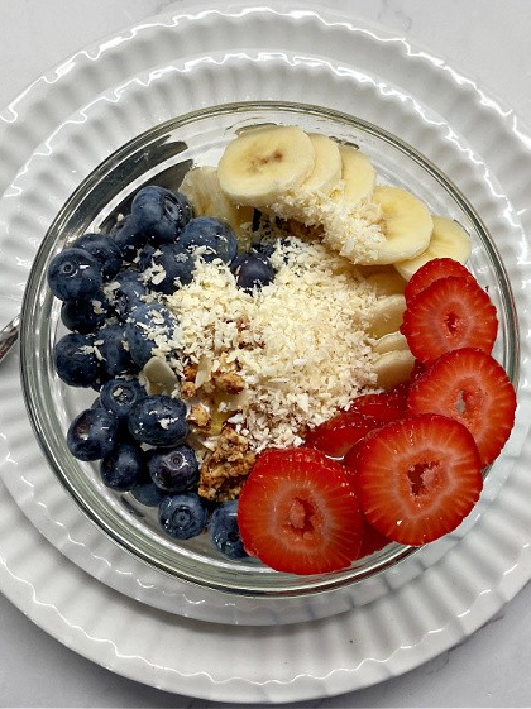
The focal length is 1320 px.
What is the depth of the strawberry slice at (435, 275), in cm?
41.4
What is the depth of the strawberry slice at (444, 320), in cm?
40.6
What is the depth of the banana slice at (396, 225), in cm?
43.4
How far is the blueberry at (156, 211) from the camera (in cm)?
42.9
